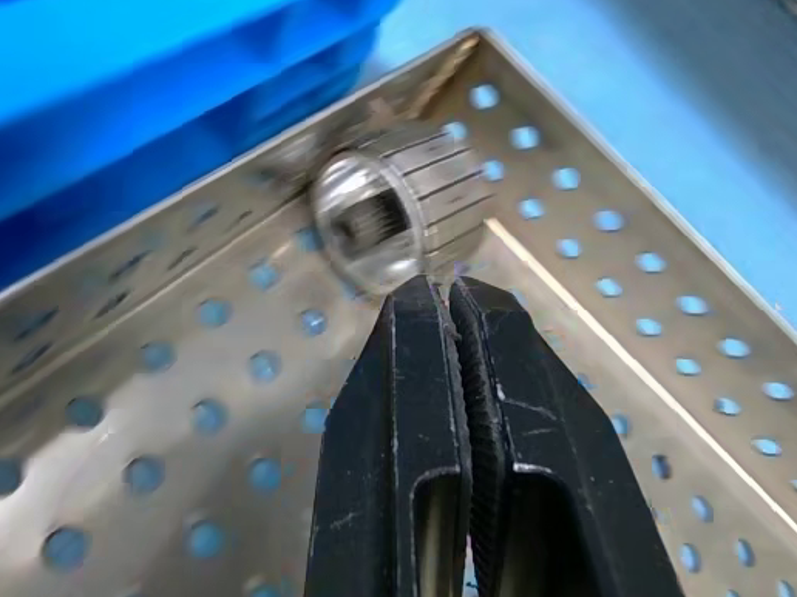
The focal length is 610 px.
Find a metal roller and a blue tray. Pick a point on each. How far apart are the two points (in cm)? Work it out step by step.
Metal roller: at (399, 201), depth: about 13.2 cm
Blue tray: at (96, 57), depth: about 7.3 cm
Gap in the image plane: about 4.1 cm
Depth gap = 13.2 - 7.3 = 5.9 cm
Distance = sqrt(gap in the image plane^2 + depth gap^2) = sqrt(4.1^2 + 5.9^2) = 7.2 cm
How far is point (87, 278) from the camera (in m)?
0.096
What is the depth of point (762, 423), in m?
0.161
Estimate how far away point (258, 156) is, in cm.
11.1
